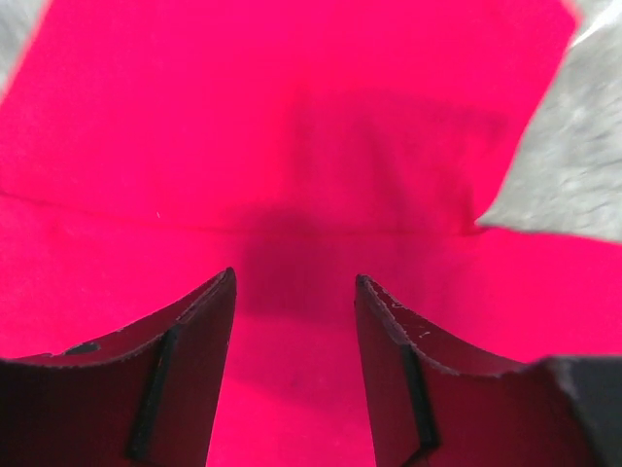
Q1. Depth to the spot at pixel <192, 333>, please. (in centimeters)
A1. Approx. 9.9 centimeters.

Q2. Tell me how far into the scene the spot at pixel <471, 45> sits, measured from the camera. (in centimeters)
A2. Approx. 15.6 centimeters.

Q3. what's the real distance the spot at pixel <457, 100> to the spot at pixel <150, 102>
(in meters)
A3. Approx. 0.127 meters.

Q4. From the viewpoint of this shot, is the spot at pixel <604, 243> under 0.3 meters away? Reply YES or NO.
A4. YES.

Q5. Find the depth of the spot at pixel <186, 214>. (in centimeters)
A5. Approx. 16.3 centimeters.

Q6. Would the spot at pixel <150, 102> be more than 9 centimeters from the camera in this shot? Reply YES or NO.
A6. YES.

